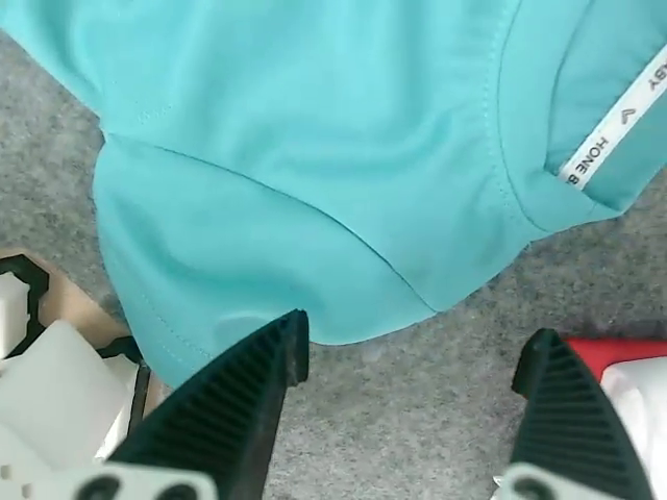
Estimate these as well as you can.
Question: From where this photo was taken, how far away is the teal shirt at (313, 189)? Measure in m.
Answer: The estimated depth of the teal shirt at (313, 189) from the camera is 0.17 m.

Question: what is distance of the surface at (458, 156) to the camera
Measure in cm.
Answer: The surface at (458, 156) has a depth from the camera of 17 cm.

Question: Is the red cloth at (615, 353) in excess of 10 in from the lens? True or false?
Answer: false

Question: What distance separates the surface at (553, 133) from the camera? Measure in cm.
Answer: The distance between the lens and the surface at (553, 133) is 17 cm.

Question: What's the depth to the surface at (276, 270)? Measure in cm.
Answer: The distance from the camera to the surface at (276, 270) is 19 cm.

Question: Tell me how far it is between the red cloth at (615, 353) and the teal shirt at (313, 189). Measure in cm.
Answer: A string stretched from the red cloth at (615, 353) to the teal shirt at (313, 189) would measure 14 cm.

